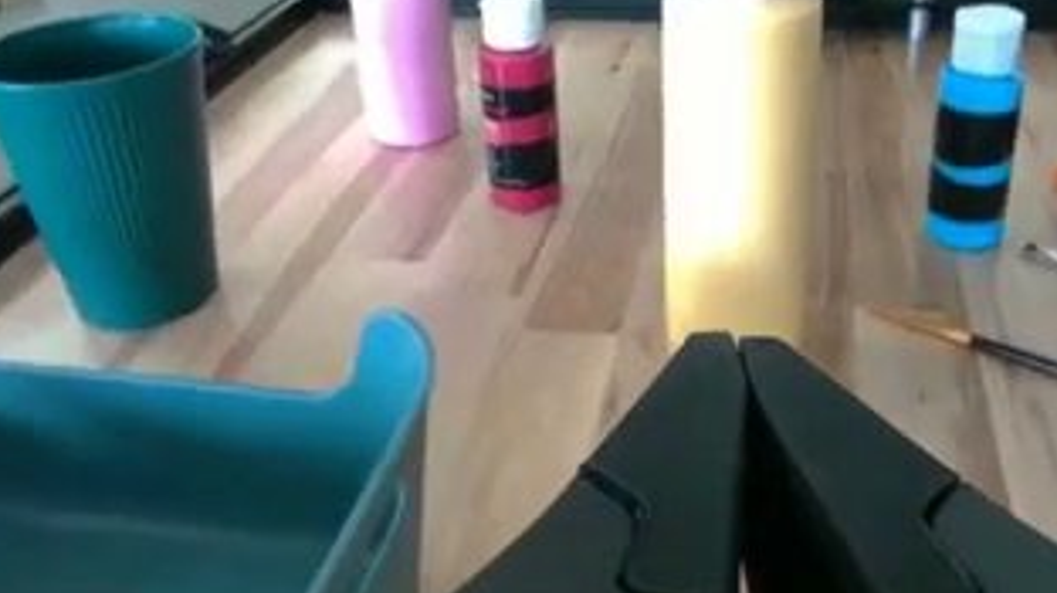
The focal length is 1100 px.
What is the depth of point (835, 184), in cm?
53.0
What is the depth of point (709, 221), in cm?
36.1
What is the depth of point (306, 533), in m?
0.318
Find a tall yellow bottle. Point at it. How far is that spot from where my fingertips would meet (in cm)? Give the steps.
Where the fingertips would meet: pixel (739, 408), depth ≈ 11.0 cm
Tall yellow bottle: pixel (740, 15), depth ≈ 32.8 cm
Forward = object depth - fingertip depth = 32.8 - 11.0 = 21.8 cm
Right of the fingertips ≈ 2.0 cm
Down from the fingertips ≈ -7.9 cm
Distance = sqrt(forward^2 + right^2 + down^2) = sqrt(21.8^2 + 2.0^2 + (-7.9)^2) = 23.3 cm
